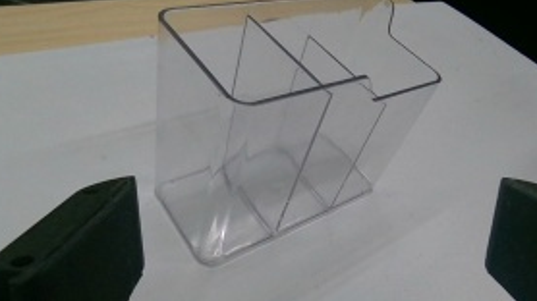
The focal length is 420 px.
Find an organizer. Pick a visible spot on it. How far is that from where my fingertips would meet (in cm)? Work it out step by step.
Where the fingertips would meet: at (325, 202), depth ≈ 11.2 cm
Organizer: at (317, 126), depth ≈ 16.9 cm
Ahead = object depth − fingertip depth = 16.9 − 11.2 = 5.7 cm
Right of the fingertips ≈ 0.2 cm
Down from the fingertips ≈ -3.0 cm
Straight-line distance = √(ahead² + right² + down²) = √(5.7² + 0.2² + (-3.0)²) = 6.4 cm
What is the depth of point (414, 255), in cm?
24.4
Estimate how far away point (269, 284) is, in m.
0.209
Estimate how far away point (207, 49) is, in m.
0.182
